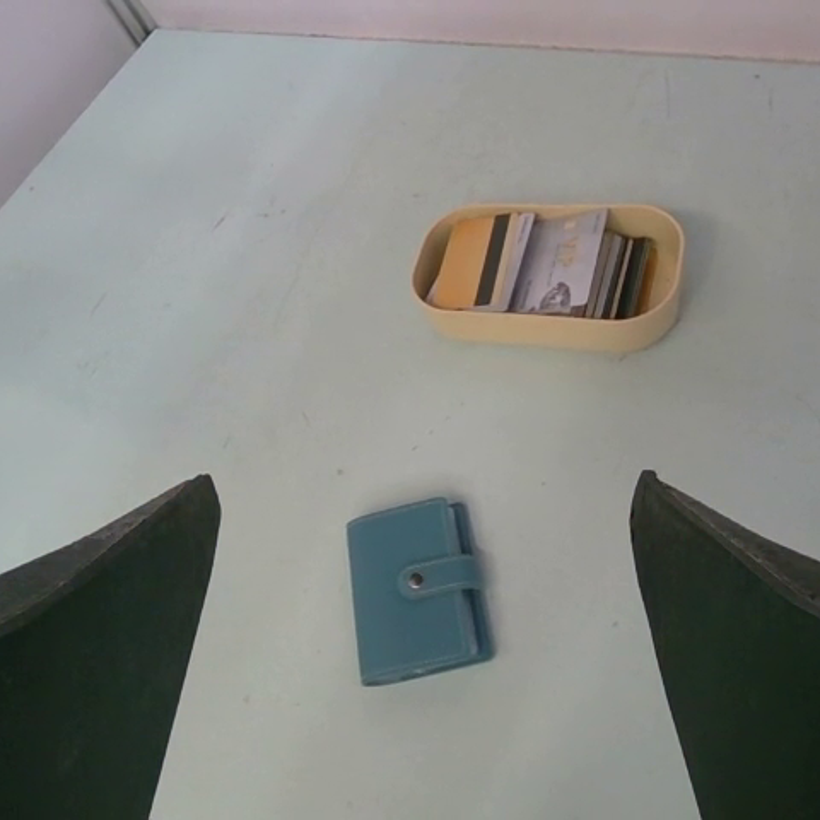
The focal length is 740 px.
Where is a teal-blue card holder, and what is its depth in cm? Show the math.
Position in the image: (421, 622)
Opposite edges: (403, 507), (428, 674)
Span in pixels = sqrt((428 - 403)**2 + (674 - 507)**2) = 169 px
Real span ~ 10.4 cm
Distance = focal length * real span / span in pixels = 740 * 10.4 / 169 = 45.5 cm
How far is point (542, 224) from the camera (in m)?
0.534
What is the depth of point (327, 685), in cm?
45.5
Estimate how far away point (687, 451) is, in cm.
45.8
